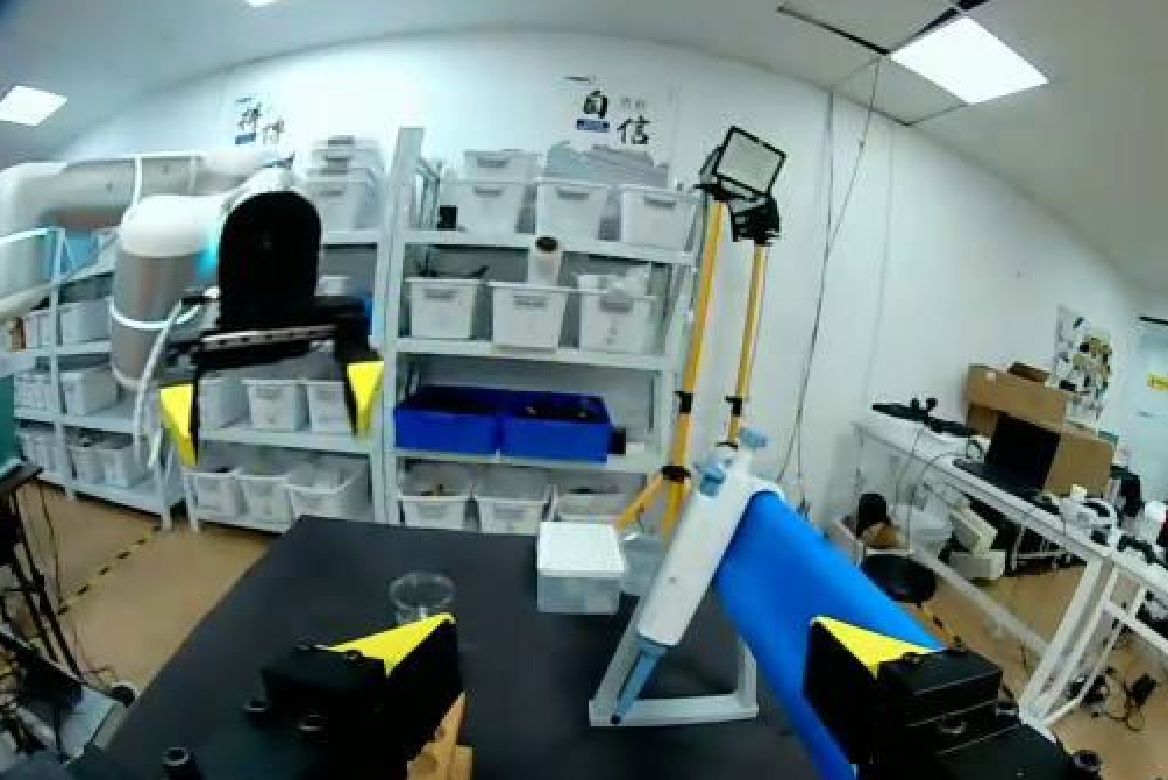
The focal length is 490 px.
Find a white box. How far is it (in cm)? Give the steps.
Location: (582, 566)
Edge pixels: (536, 566), (627, 566)
Apparent span = 627 - 536 = 91 px
Actual span ≈ 10.9 cm
Depth = focal length · actual span / apparent span = 490 · 10.9 / 91 = 58.7 cm
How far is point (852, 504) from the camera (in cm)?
271.9
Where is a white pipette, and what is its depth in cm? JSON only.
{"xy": [685, 543], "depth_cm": 28.6}
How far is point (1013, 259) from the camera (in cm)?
255.9
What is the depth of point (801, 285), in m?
2.387
